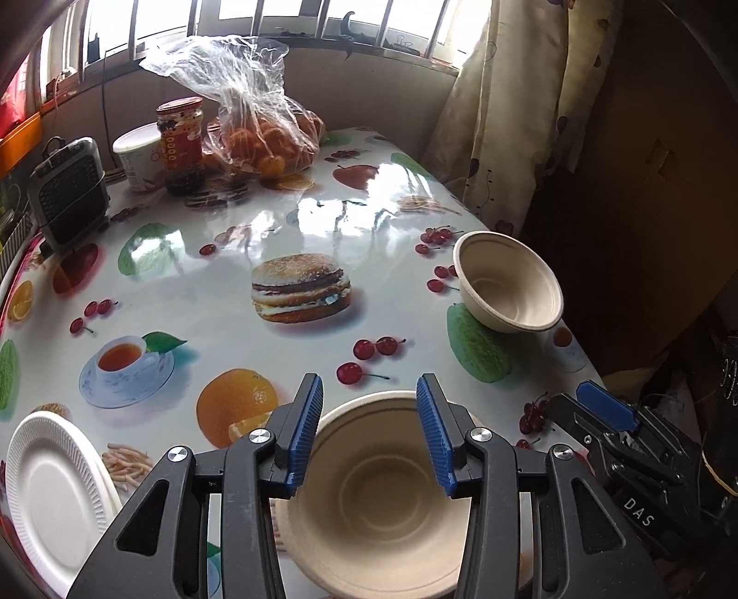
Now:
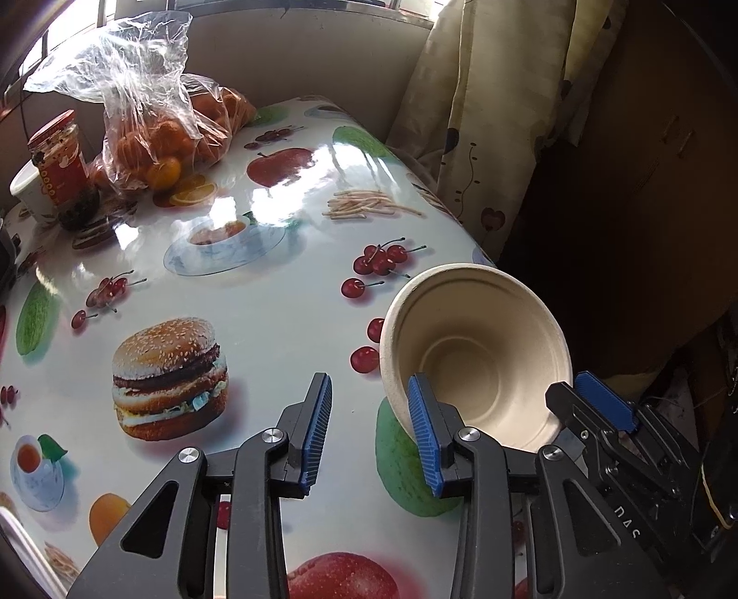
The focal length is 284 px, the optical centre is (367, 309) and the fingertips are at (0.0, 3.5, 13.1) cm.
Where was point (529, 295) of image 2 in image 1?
[531, 253]
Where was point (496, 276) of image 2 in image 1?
[511, 241]
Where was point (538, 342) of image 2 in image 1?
[541, 283]
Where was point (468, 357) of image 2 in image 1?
[495, 291]
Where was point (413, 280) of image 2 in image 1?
[461, 238]
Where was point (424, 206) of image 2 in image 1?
[460, 209]
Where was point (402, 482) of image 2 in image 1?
[466, 356]
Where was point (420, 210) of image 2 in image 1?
[458, 211]
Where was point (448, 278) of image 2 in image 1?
[482, 239]
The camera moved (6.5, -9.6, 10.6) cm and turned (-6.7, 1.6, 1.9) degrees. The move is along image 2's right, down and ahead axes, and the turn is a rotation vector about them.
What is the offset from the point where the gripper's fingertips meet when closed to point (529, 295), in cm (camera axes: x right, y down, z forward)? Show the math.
Same point in image 1: (531, 253)
Lens distortion: too large to triangulate
Estimated depth ~ 17.6 cm
Right of the camera ~ 11.4 cm
Down from the camera ~ -1.0 cm
Offset = (right, down, depth) - fingertips = (11.4, -1.0, 17.6) - (0.0, 3.5, 13.1) = (11.4, -4.5, 4.5) cm
Between the fingers? no
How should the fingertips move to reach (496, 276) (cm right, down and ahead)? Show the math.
Same point in image 1: (511, 241)
Lens distortion: too large to triangulate
Estimated depth ~ 18.0 cm
Right of the camera ~ 8.9 cm
Down from the camera ~ -2.2 cm
Offset = (right, down, depth) - fingertips = (8.9, -2.2, 18.0) - (0.0, 3.5, 13.1) = (8.9, -5.7, 4.9) cm
Between the fingers? no
